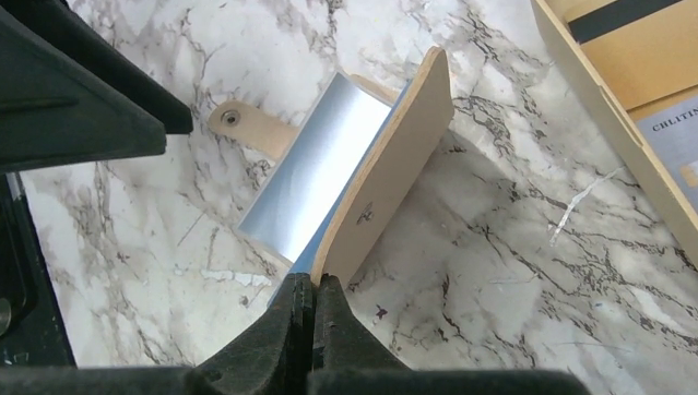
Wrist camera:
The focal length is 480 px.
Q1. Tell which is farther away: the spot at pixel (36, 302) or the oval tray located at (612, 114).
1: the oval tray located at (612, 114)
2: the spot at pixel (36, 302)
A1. 2: the spot at pixel (36, 302)

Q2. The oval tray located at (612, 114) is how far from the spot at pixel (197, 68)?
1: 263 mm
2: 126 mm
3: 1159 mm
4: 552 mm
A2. 1: 263 mm

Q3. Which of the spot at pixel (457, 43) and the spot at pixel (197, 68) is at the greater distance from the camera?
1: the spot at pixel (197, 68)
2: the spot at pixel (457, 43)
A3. 1: the spot at pixel (197, 68)

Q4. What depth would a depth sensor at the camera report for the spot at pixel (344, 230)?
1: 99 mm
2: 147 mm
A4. 2: 147 mm

